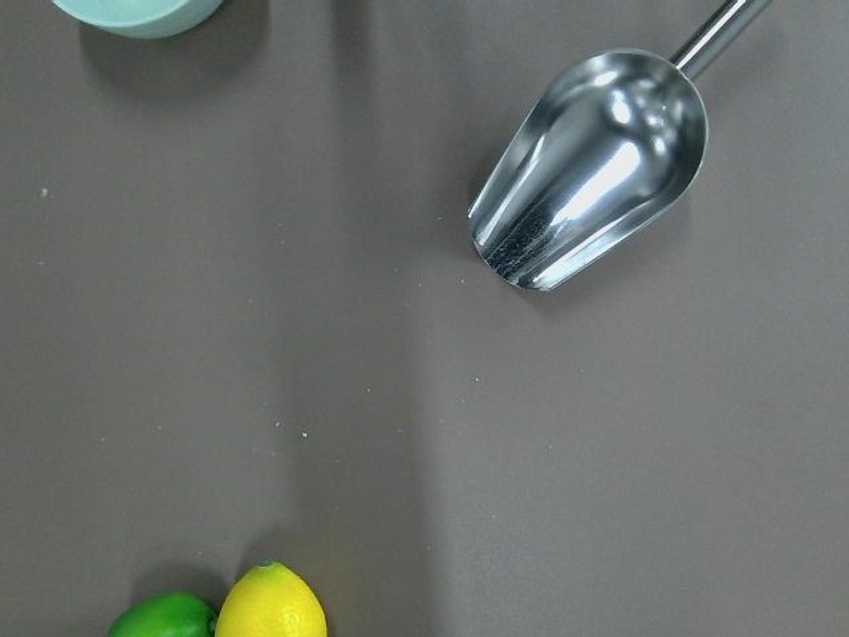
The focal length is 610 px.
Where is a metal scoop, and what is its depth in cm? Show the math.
Pixel: (608, 146)
Endpoints: (555, 80), (691, 179)
Apparent size = √((691 − 555)² + (179 − 80)²) = 168 px
True size ≈ 9.5 cm
Distance = focal length × true size / apparent size = 610 × 9.5 / 168 = 34.5 cm
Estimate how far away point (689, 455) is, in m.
0.38
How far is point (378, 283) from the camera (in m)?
0.40
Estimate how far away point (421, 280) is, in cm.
39.4
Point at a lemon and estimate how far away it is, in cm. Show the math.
Pixel: (269, 603)
Endpoints: (226, 599), (316, 599)
Apparent size = 316 − 226 = 90 px
True size ≈ 5.3 cm
Distance = focal length × true size / apparent size = 610 × 5.3 / 90 = 35.9 cm
